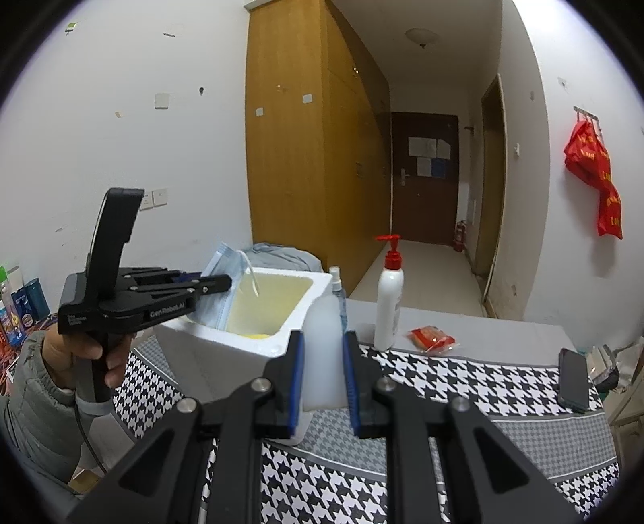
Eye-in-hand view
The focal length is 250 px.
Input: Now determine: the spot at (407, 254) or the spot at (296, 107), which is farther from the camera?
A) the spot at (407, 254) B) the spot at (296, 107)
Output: A
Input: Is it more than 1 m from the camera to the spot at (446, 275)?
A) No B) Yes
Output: B
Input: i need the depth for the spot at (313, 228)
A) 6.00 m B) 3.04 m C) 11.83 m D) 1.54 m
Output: D
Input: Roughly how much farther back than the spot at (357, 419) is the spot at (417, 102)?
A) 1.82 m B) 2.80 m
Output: B
